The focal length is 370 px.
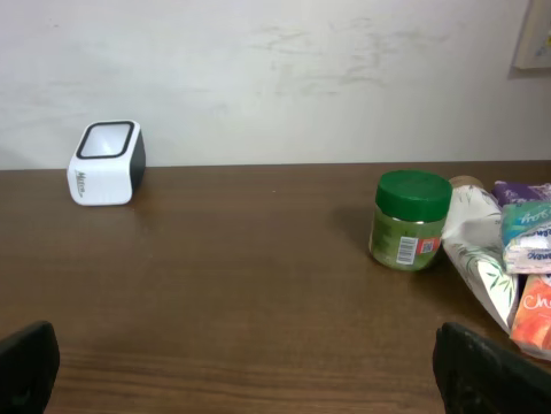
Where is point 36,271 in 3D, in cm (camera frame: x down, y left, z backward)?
(7.1, 26.1, -38.2)

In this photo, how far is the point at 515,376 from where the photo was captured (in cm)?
7.1

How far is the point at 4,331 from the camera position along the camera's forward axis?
31.0 cm

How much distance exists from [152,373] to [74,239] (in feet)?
0.769

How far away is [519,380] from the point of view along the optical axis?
0.070 m

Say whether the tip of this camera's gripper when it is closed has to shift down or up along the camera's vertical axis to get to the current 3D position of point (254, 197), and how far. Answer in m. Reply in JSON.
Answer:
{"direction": "up", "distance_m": 0.048}

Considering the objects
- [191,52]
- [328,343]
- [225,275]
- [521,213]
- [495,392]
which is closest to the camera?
[495,392]

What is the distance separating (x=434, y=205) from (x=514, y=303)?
9.5 cm

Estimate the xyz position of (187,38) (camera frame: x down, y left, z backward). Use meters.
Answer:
(-0.245, 0.128, -0.530)

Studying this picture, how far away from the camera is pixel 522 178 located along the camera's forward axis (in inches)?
22.00

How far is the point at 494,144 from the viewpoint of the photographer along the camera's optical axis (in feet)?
1.986

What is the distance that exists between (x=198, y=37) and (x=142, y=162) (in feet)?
0.678

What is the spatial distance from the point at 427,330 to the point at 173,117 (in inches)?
18.27

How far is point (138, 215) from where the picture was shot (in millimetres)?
482

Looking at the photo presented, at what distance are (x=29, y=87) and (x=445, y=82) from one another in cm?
64.2

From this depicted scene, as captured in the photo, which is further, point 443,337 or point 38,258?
point 38,258

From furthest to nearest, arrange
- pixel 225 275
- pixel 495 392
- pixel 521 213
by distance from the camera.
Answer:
pixel 225 275
pixel 521 213
pixel 495 392

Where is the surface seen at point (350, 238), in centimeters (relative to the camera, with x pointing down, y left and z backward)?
(3.6, -8.4, -43.2)

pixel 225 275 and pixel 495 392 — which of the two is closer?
pixel 495 392

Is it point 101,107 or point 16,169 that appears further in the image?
point 16,169

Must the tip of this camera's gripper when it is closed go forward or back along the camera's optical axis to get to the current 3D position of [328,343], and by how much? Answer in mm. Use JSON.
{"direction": "forward", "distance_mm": 210}

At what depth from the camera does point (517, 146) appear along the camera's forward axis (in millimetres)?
607

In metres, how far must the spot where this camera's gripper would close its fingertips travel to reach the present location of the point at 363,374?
0.219

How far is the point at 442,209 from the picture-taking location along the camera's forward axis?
0.346m

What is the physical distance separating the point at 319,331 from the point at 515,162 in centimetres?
47.4

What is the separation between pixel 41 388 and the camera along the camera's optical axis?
0.084 meters

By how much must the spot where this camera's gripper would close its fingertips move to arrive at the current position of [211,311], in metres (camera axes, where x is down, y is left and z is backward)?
(0.060, 0.049, -0.241)
